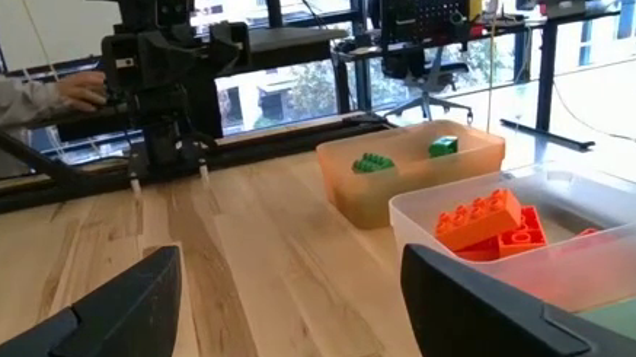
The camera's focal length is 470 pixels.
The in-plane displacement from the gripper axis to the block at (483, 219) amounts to 17 cm right and 10 cm down.
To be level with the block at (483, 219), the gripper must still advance 24 cm.
